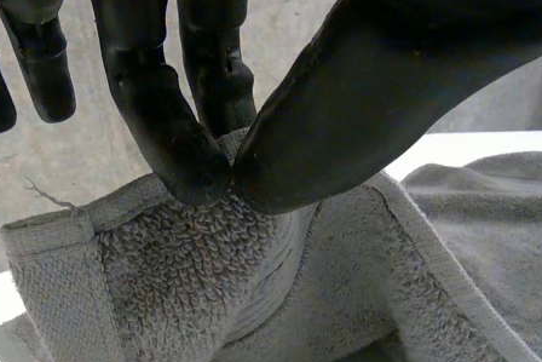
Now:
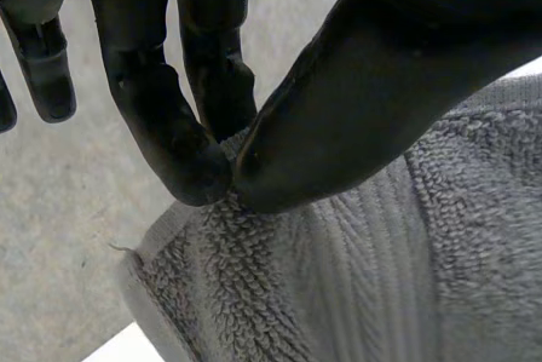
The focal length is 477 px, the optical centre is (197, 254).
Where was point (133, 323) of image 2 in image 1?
[8, 271]
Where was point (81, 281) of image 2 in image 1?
out of view
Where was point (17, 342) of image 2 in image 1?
out of view
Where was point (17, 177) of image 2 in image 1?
out of view
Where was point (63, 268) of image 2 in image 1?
out of view
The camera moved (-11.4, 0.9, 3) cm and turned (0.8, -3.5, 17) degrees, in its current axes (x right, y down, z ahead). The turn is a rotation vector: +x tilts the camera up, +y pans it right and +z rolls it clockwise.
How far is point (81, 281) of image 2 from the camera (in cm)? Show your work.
Match in image 1: out of view, so can't triangulate
Depth by eye: about 59.6 cm
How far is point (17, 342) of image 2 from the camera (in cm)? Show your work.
Match in image 1: out of view, so can't triangulate
Depth by eye: about 56.4 cm
